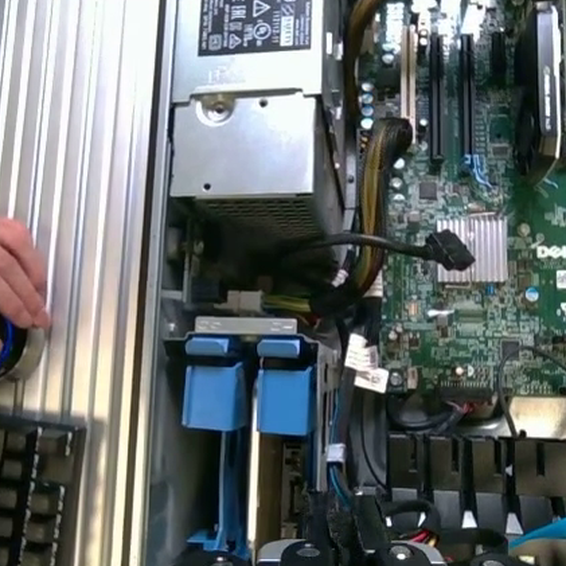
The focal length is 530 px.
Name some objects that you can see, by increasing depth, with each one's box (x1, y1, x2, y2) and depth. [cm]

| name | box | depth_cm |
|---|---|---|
| black power connector | [425, 230, 476, 270] | 28.2 |
| silver heat sink | [437, 215, 508, 284] | 34.3 |

